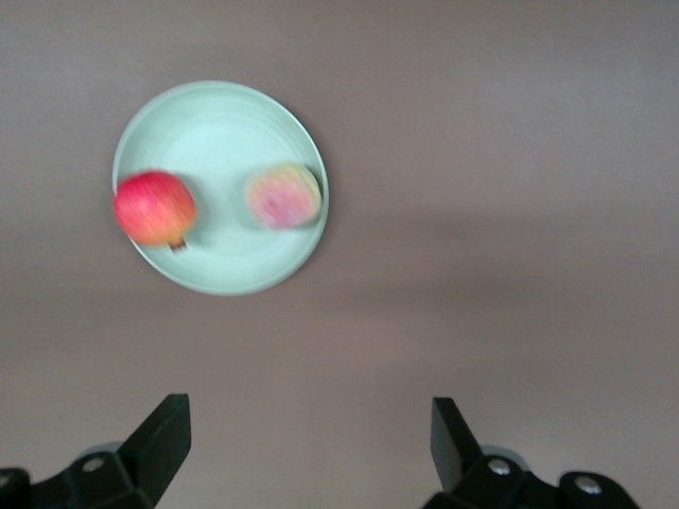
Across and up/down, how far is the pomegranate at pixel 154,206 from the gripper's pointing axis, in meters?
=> Shift 0.17 meters left and 0.08 meters up.
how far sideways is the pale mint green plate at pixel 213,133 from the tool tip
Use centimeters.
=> About 13 centimeters left.
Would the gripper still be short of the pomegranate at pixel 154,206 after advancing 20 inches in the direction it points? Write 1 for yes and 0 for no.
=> 0
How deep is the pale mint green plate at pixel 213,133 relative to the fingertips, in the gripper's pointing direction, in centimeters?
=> Around 30 centimeters forward.
